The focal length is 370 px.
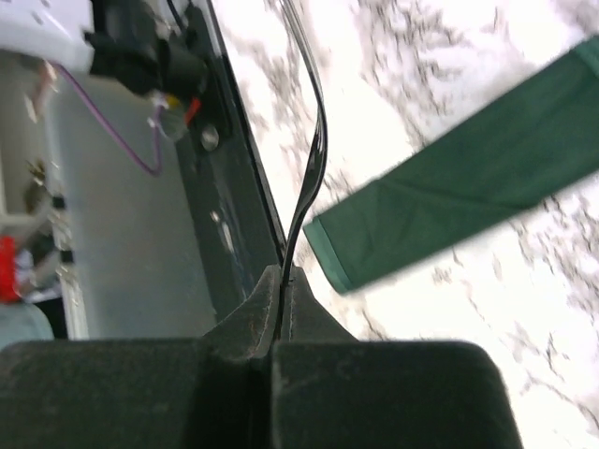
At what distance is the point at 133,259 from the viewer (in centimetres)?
58.6

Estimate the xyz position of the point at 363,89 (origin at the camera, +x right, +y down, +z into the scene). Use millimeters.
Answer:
(57, -128, 341)

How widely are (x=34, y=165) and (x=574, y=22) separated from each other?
2.429m

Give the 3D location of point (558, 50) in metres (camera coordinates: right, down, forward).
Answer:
(0.176, -0.122, 0.250)

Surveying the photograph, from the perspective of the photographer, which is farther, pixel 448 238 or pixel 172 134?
pixel 172 134

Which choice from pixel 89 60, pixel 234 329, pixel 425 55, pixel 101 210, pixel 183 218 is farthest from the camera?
pixel 101 210

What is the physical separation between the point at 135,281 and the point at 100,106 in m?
0.331

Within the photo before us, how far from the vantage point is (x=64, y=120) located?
760mm

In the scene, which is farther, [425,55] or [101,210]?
[101,210]

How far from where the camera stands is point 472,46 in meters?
0.283

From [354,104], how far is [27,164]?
7.570 feet

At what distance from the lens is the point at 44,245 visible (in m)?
0.811

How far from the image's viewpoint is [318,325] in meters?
0.087

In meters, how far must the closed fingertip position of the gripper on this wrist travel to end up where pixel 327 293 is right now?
0.224

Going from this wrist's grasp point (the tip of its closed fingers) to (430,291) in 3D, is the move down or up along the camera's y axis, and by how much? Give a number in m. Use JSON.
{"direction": "down", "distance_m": 0.034}

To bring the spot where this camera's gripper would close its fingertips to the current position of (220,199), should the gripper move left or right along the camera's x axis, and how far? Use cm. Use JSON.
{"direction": "left", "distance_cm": 9.6}

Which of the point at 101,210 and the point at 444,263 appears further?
the point at 101,210

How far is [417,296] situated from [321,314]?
0.777 ft

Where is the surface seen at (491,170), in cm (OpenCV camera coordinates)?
(13.4, -3.9, 25.8)

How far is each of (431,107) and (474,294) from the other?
0.507ft

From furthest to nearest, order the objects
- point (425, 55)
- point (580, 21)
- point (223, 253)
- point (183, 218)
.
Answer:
point (183, 218) → point (223, 253) → point (425, 55) → point (580, 21)

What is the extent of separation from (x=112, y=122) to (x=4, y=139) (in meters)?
1.835

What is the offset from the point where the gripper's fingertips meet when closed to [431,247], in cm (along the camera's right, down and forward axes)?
(10.7, -0.3, 13.6)

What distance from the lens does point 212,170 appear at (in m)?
0.467

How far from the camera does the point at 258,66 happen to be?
1.387 ft

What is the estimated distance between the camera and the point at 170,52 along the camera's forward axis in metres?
0.418

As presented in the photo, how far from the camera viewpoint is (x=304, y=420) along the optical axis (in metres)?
0.029
